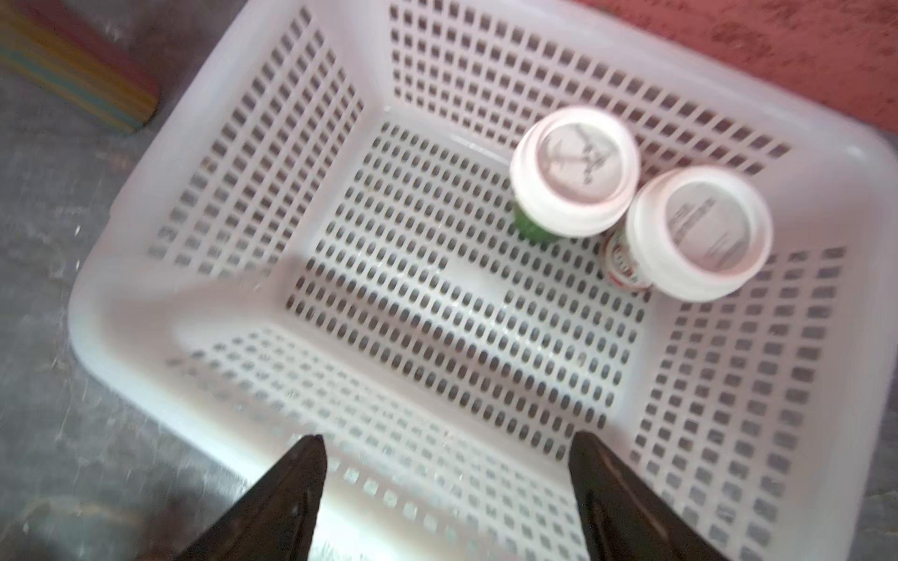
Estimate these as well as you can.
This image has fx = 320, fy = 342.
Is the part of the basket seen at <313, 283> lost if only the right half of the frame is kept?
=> yes
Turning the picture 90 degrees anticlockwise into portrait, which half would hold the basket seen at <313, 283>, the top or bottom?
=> bottom
